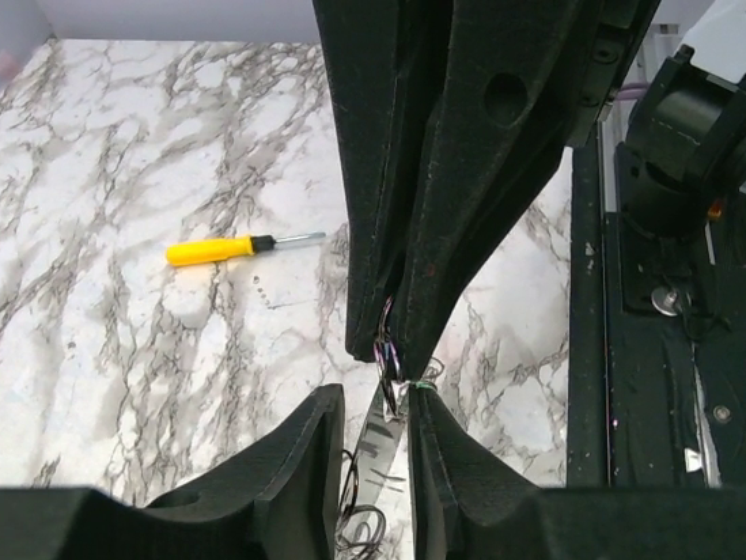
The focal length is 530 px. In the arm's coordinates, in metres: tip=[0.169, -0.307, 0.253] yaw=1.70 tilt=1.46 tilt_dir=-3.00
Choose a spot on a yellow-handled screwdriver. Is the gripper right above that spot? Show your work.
Yellow-handled screwdriver: pixel (215, 250)
Spot straight below the gripper: (375, 400)
Gap right in the picture ~ -0.180 m
Gap up in the picture ~ 0.262 m
Picture right, in the arm's axes = (cos(yaw), sin(yaw)) = (cos(1.70), sin(1.70)) = (-0.129, 0.992)
Picture up, in the arm's axes = (-sin(yaw), cos(yaw)) = (-0.992, -0.129)
Move = gap right * picture right + gap up * picture up = -0.180 * (-0.129, 0.992) + 0.262 * (-0.992, -0.129) = (-0.237, -0.212) m
Goal = tip + move = (0.169, -0.307) + (-0.237, -0.212) = (-0.068, -0.519) m
Distance to move = sqrt((-0.237)**2 + (-0.212)**2) = 0.318 m
Lined up (within 0.02 m)? 0.318 >= 0.02, so no
